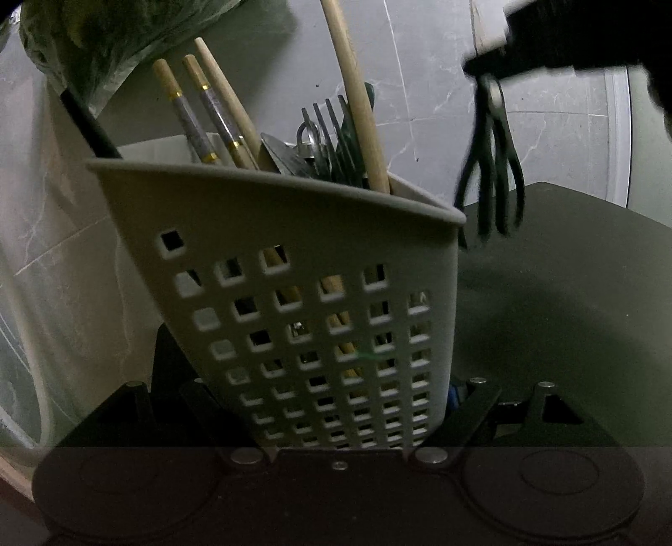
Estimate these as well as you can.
[request] Does pixel column 262, row 429 sit beyond the 6 centimeters mark from the camera? Reply YES or NO.
[reply] YES
[request] Does pixel column 541, row 173 sit beyond the 24 centimeters mark from the camera? Reply YES or NO.
[reply] YES
[request] Does pixel column 129, row 135 sit beyond the 10 centimeters mark from the camera? Reply YES or NO.
[reply] YES
[request] Does pixel column 400, row 21 sit beyond the 21 centimeters mark from the camera? Reply YES or NO.
[reply] YES
[request] Does pixel column 236, row 385 sit beyond the 3.2 centimeters mark from the camera? Reply YES or NO.
[reply] YES
[request] Does the dark mat @ column 567, row 273 sit beyond the 9.8 centimeters mark from the camera? Reply YES or NO.
[reply] YES
[request] Seen from the camera, which is farther off, pixel column 131, row 176 or pixel column 561, row 176?
[reply] Pixel column 561, row 176 is deeper.
